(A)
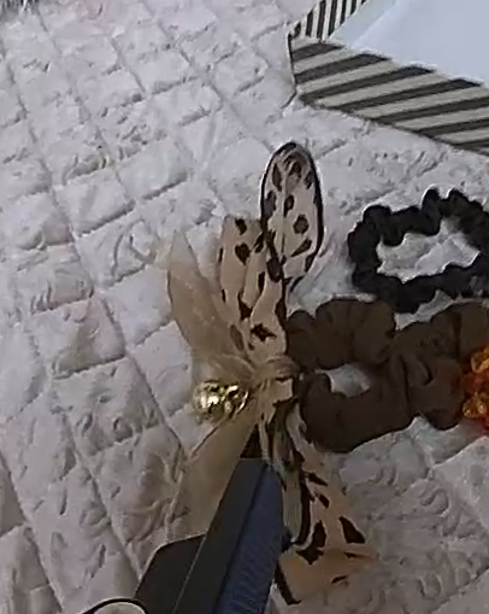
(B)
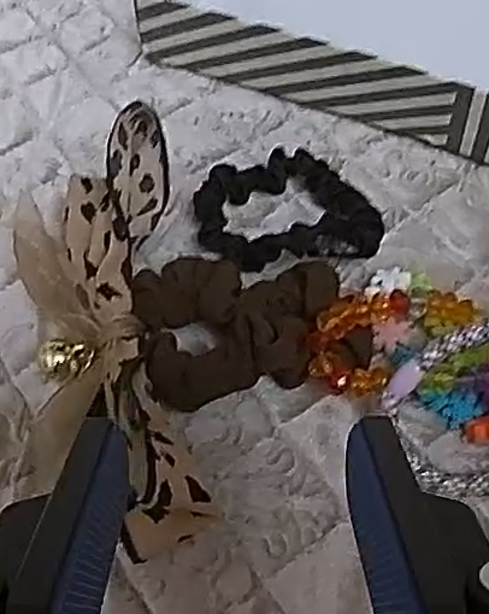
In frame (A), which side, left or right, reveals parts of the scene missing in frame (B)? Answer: Left
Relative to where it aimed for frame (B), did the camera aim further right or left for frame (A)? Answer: Left
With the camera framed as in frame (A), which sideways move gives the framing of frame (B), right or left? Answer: Right
